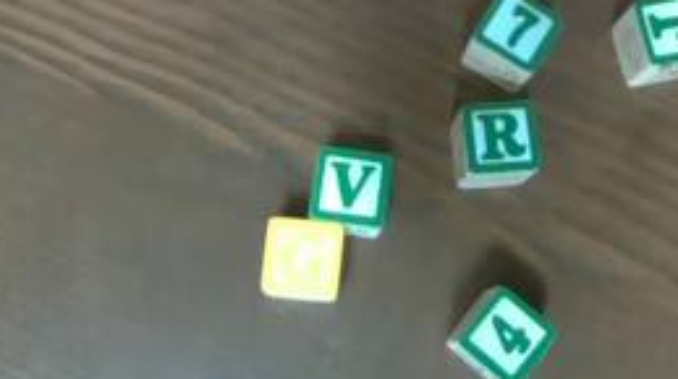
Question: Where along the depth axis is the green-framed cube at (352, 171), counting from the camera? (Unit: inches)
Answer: It's roughly 13.5 in from the lens.

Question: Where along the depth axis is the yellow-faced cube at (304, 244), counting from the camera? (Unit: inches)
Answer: It's roughly 13.3 in from the lens.

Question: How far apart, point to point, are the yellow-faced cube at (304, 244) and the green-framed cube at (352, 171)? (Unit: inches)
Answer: 1.4 in

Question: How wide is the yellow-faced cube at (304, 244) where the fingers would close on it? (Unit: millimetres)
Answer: That'd be about 30 mm.

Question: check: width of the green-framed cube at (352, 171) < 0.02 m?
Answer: no

